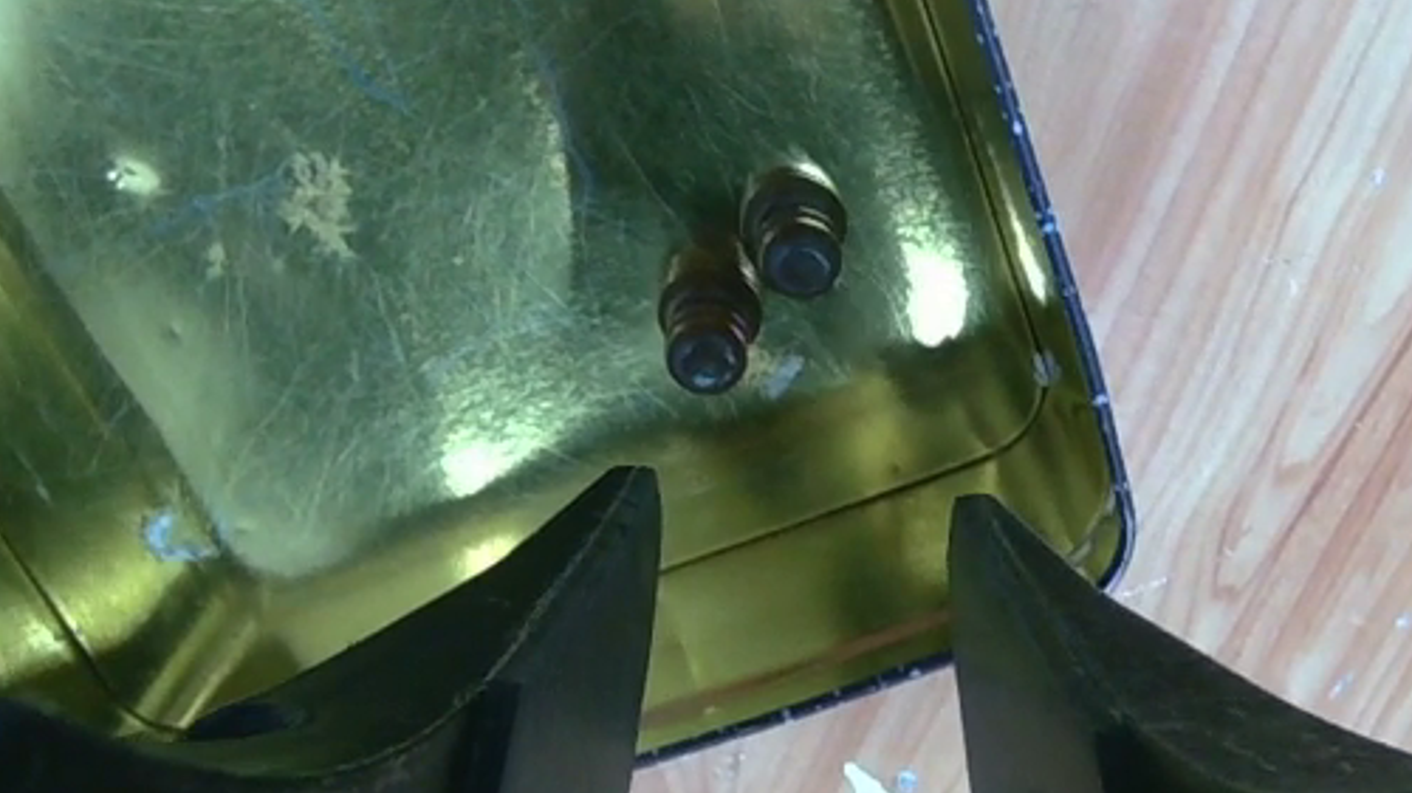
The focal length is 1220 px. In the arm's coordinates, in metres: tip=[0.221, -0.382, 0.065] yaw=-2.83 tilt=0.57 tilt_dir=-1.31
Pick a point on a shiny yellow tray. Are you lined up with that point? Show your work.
Shiny yellow tray: at (221, 18)
Spot straight below the gripper: (791, 373)
Gap right in the picture ≈ -0.082 m
Gap up in the picture ≈ 0.054 m
Picture right, in the arm's axes = (cos(yaw), sin(yaw)) = (cos(-2.83), sin(-2.83)) = (-0.952, -0.307)
Picture up, in the arm's axes = (-sin(yaw), cos(yaw)) = (0.307, -0.952)
Move = gap right × picture right + gap up × picture up = -0.082 × (-0.952, -0.307) + 0.054 × (0.307, -0.952) = (0.095, -0.026) m
Goal = tip + move = (0.221, -0.382) + (0.095, -0.026) = (0.316, -0.408) m
Distance to move = √(0.095² + (-0.026)²) = 0.098 m
Lined up (within 0.02 m)? 0.098 ≥ 0.02, so no
